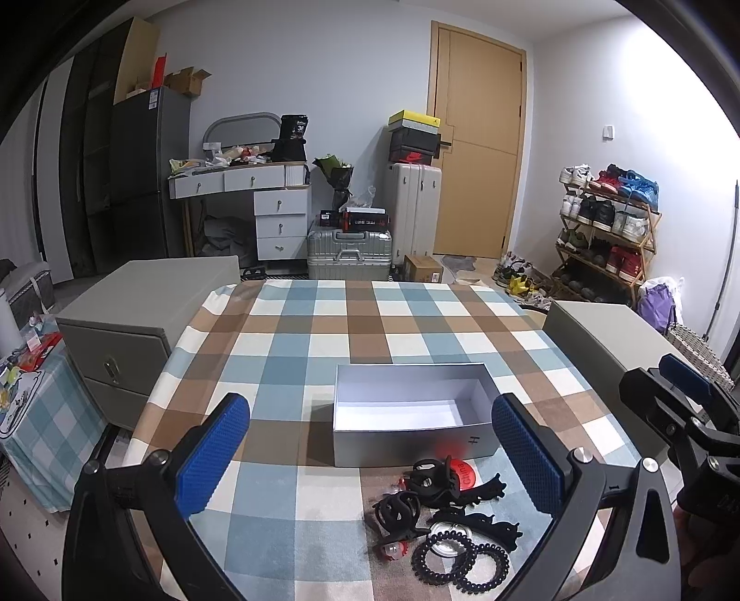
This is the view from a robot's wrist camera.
Input: What's the depth of the surface at (280, 241) in this frame? Measure in feet. Roughly is fine. Tell me briefly.
Output: Maybe 6 feet.
Input: How far away does the surface at (392, 307) sit from the point where this was shot? Measure in feet. Roughly is fine. Tell me briefly.
Output: Roughly 2 feet.
Input: How far does the surface at (325, 162) lie from the point of view of this shot? Measure in feet. Roughly is fine. Tell me briefly.
Output: Somewhere near 5 feet.
Input: From this vantage point, how far off is the surface at (449, 235)? Measure in feet. Roughly is fine. Tell me briefly.
Output: Estimated at 8 feet.
Input: Please tell me the depth of the surface at (338, 150) as seen from the camera. Measure in feet. Roughly is fine. Tell me briefly.
Output: Depth: 6 feet.
